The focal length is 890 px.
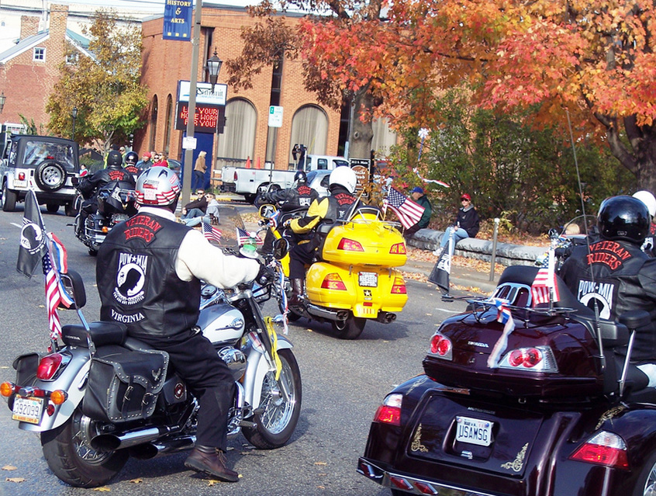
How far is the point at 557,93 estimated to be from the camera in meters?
16.0

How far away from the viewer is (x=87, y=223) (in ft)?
49.9

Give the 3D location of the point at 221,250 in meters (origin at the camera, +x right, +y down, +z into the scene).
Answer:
(-0.67, 0.01, 5.59)

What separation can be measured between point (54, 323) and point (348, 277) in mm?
5378

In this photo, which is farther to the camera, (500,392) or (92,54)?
(92,54)

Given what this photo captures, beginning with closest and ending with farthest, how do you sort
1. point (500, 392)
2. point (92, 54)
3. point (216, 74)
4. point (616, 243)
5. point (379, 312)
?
point (500, 392), point (616, 243), point (379, 312), point (216, 74), point (92, 54)

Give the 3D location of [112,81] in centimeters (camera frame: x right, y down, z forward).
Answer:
(-1338, -1037, 5534)

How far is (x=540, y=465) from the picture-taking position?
404 cm

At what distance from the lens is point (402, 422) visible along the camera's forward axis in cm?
454

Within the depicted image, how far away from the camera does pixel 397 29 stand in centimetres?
1908

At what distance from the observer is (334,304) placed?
9.97 metres

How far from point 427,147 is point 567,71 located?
6716 mm

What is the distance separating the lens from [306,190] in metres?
11.8

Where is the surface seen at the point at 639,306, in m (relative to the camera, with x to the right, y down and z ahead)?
(1.76, 0.33, 5.02)

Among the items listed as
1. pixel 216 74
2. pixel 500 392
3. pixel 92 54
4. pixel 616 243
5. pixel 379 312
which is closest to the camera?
pixel 500 392

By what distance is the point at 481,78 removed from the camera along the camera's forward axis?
17.2 metres

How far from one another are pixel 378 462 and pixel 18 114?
2741 inches

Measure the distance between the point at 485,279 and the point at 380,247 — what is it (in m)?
7.55

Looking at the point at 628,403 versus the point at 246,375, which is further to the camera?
the point at 246,375

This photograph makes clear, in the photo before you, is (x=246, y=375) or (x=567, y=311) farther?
(x=246, y=375)

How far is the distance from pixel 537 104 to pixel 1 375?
48.1 ft

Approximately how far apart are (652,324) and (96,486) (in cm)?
329

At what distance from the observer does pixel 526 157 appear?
69.7 feet
